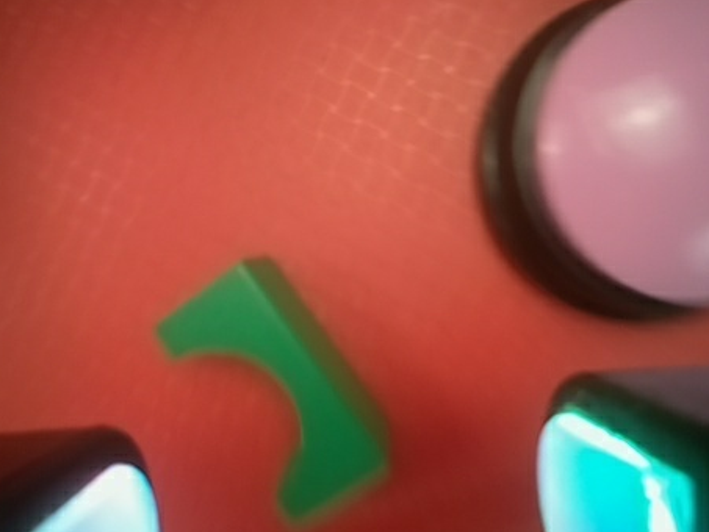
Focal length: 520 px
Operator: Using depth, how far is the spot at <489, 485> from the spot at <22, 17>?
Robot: about 198 millimetres
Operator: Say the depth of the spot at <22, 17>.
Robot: about 152 millimetres
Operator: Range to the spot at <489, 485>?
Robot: about 143 millimetres
